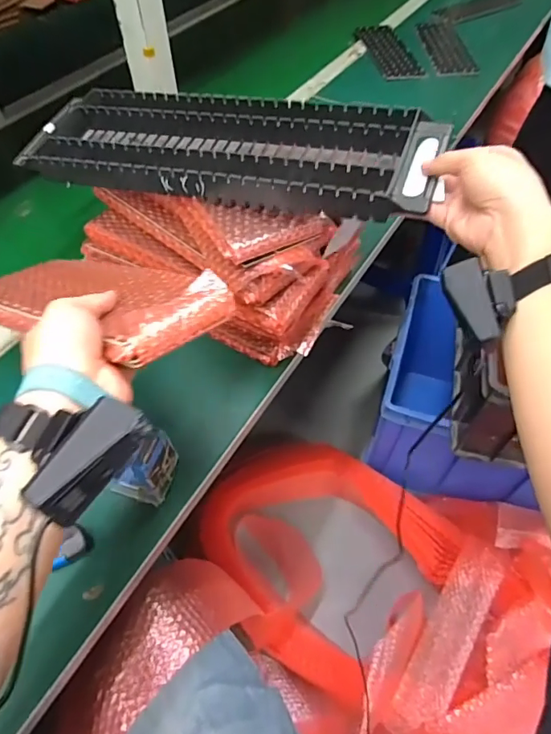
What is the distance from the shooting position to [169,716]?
466 mm

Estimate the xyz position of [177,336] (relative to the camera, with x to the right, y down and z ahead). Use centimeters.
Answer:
(-7.3, -2.2, 35.7)

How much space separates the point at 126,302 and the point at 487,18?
1279 mm

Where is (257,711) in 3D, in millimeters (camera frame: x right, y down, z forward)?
(-18, 335, 470)

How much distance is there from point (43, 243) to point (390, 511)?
912 millimetres

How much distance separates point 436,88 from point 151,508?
98.6 centimetres

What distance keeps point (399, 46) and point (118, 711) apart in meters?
1.327

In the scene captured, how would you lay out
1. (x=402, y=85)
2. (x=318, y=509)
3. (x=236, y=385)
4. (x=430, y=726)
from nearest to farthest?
1. (x=236, y=385)
2. (x=430, y=726)
3. (x=402, y=85)
4. (x=318, y=509)

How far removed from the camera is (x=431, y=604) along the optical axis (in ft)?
3.313

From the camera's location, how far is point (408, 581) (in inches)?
40.58

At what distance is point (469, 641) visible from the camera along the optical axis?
941mm

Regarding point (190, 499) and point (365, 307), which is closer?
point (190, 499)

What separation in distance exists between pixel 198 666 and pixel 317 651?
1.729 feet

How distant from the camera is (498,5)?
120.5 centimetres

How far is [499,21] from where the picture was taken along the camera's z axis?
1.160 metres

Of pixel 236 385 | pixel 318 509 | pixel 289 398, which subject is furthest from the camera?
pixel 289 398

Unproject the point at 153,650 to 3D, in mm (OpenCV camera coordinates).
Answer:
(-126, 290, 496)

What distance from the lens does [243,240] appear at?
468 mm

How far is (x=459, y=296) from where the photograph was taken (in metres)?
0.371

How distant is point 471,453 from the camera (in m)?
0.888

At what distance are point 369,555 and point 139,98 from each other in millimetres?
966

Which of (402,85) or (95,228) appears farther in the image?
(402,85)

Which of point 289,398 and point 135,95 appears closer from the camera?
point 135,95
